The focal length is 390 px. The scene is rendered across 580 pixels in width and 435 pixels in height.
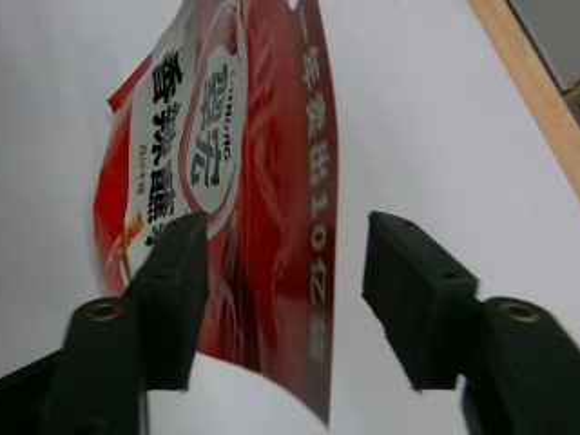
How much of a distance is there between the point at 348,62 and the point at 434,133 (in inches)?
3.96

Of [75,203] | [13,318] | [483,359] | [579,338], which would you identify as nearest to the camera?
[483,359]

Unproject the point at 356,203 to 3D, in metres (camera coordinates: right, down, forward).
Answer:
(0.051, -0.011, 0.318)

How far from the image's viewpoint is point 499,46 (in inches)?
18.40

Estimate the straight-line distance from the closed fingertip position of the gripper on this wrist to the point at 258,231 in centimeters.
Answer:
1.4

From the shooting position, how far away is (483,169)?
1.215 feet

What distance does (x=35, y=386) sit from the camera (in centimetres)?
6.1

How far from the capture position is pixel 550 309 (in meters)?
0.340

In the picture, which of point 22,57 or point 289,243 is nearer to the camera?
point 289,243

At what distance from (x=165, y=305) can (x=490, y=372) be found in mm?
56

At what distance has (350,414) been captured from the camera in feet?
0.861

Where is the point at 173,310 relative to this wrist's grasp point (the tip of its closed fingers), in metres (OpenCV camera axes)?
(-0.020, 0.009, -0.042)

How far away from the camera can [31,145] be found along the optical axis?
252 mm

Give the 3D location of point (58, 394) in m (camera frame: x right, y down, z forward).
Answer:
(-0.031, 0.024, 0.049)

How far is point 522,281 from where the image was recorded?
34.1 cm

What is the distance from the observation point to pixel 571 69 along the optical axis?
132.0cm

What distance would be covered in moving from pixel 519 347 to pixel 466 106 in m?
0.376

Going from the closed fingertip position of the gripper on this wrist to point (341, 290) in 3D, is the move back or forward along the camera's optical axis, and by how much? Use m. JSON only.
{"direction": "forward", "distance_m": 0.177}

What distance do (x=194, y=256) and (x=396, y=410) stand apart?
24.2 cm

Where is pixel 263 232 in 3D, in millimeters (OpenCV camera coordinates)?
(-8, 5, 120)

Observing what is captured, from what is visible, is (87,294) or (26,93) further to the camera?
(26,93)

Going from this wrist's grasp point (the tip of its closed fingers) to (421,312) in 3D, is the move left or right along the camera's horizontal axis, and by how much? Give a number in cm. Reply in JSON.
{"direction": "right", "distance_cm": 2.7}

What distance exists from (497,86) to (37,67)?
1.374 feet

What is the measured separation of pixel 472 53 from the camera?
0.420 meters

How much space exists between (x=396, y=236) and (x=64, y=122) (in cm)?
26.2

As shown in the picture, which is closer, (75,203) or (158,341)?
(158,341)

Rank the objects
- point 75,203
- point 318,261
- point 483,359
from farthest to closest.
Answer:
1. point 75,203
2. point 318,261
3. point 483,359
